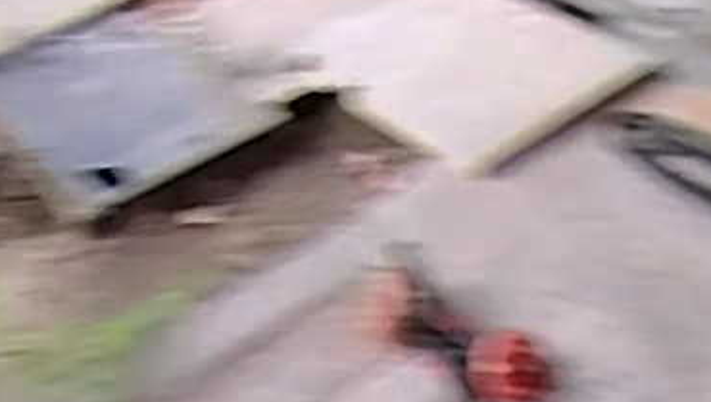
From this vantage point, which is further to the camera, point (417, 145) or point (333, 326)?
point (417, 145)

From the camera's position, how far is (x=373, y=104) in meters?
2.24

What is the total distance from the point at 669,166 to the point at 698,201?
0.268 feet

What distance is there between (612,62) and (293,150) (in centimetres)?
61.7

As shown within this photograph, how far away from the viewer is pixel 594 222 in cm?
185.4

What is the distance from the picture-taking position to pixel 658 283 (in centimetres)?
174.0

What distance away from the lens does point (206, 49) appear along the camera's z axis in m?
2.35

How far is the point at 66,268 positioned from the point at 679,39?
1.14m

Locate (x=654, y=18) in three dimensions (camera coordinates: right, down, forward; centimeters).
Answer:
(52.0, -31.8, 203.4)

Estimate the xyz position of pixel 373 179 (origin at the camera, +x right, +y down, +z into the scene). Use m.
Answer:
(0.034, -0.039, 2.175)

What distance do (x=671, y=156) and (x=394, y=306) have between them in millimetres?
530

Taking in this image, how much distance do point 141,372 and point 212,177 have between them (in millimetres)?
518

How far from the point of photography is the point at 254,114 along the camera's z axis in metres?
2.24

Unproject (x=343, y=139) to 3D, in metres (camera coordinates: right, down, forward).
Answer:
(-0.024, -0.117, 2.224)

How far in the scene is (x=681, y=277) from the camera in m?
1.74

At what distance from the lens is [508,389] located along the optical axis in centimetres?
163.6

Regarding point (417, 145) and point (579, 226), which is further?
point (417, 145)

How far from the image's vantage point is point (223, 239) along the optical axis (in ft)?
7.00

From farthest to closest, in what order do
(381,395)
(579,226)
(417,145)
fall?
(417,145) > (579,226) > (381,395)

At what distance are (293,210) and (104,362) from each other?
0.47 meters

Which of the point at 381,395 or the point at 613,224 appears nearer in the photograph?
the point at 381,395

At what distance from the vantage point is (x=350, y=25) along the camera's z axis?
2.36m

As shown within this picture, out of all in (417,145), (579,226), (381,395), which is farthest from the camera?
(417,145)
